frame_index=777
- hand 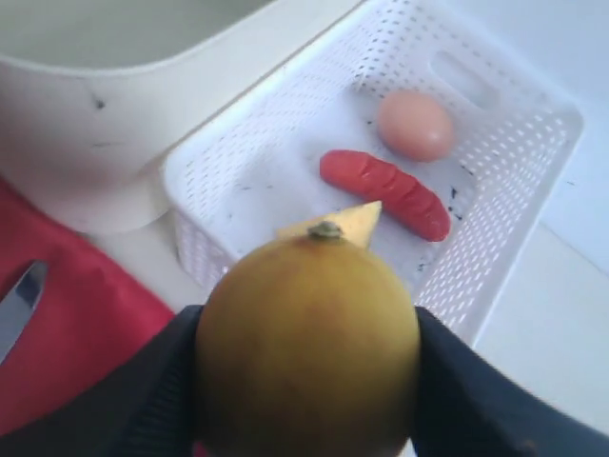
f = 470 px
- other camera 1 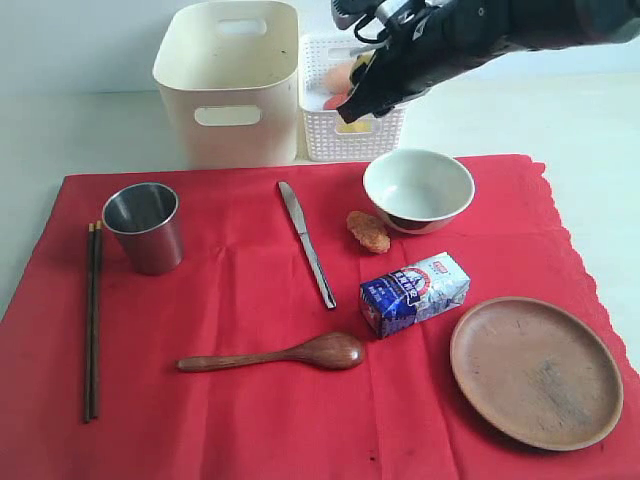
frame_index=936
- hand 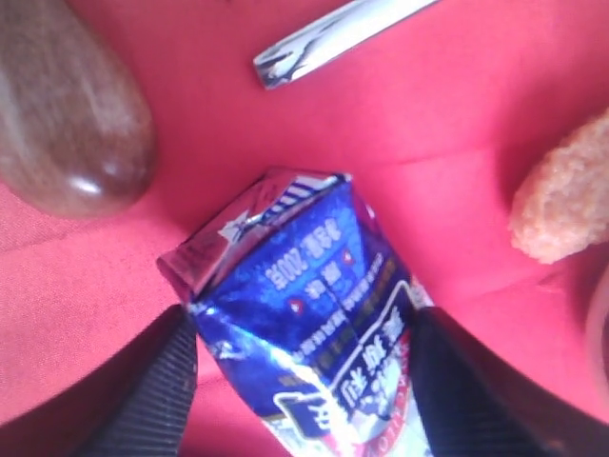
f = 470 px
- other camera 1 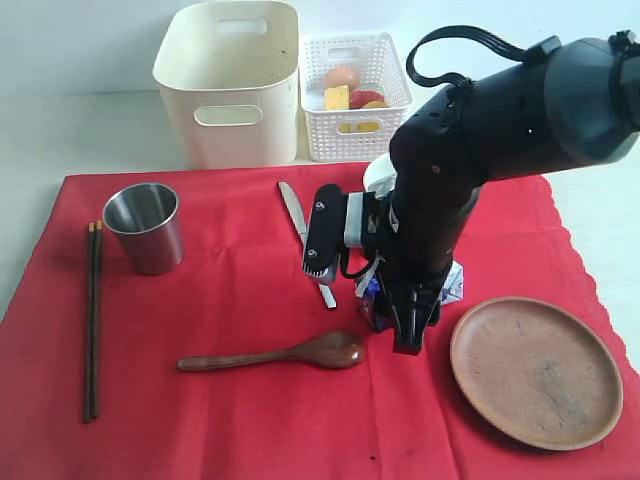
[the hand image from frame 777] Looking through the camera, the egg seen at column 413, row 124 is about 12.4 inches away.
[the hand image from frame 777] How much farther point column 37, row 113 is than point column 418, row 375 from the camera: 2.2 inches.
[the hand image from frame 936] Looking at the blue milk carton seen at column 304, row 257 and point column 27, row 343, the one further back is point column 27, row 343.
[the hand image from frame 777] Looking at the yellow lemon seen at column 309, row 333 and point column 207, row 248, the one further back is point column 207, row 248.
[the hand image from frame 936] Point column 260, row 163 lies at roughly 5.4 inches from the camera.
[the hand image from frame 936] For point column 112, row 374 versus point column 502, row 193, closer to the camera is point column 112, row 374.
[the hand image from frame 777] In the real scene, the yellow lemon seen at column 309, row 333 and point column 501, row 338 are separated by 10.0 inches, point to point.
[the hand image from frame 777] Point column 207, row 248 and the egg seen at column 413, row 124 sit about 7.0 inches from each other.
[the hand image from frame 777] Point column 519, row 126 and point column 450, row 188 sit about 2.4 inches from each other.
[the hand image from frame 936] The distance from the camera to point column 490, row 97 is 5.6 inches.
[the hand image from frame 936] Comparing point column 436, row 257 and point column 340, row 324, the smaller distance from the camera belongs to point column 340, row 324.
